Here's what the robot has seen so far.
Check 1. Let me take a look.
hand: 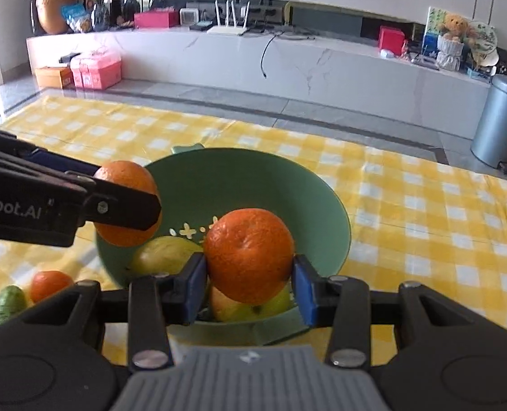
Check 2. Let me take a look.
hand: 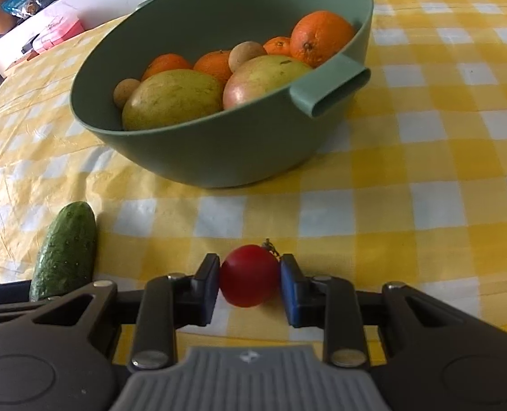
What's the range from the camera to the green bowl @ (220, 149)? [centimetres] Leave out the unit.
14.9
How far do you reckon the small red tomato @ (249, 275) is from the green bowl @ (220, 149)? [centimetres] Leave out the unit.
5.7
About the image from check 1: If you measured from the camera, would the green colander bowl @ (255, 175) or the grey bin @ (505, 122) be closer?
green colander bowl
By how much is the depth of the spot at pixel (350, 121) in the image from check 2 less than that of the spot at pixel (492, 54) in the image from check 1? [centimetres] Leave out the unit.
109.9
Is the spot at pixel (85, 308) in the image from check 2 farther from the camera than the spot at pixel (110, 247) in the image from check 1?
nope
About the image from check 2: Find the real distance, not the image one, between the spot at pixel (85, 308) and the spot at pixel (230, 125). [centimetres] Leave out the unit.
8.8
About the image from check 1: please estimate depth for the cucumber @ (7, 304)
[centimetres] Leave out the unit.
22.2
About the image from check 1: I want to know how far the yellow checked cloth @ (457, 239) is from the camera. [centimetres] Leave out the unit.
35.4
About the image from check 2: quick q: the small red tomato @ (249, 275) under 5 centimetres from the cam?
nope
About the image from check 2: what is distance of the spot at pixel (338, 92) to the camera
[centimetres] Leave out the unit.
12.1
